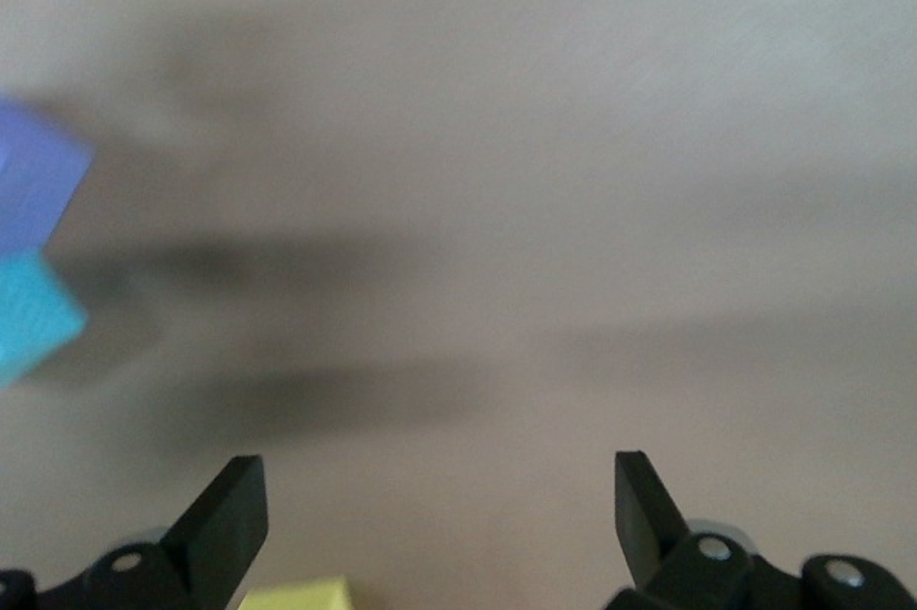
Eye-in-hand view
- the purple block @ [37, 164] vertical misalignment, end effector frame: 8.4 centimeters up.
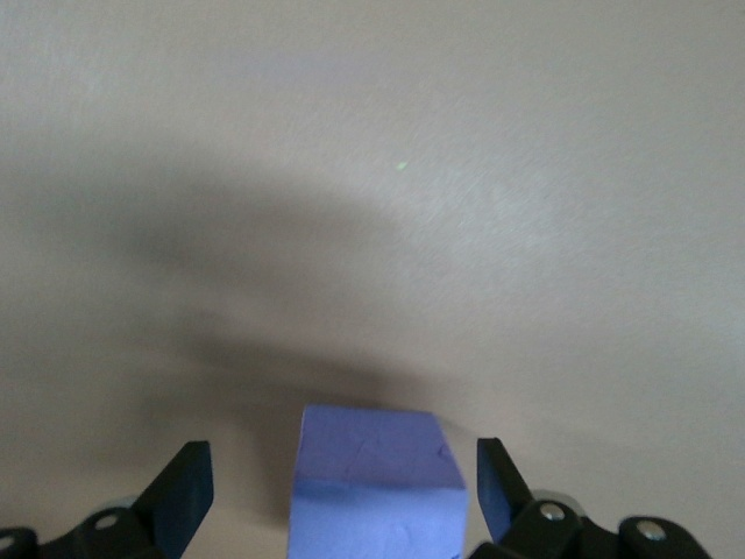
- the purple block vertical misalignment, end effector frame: 0.6 centimeters down.
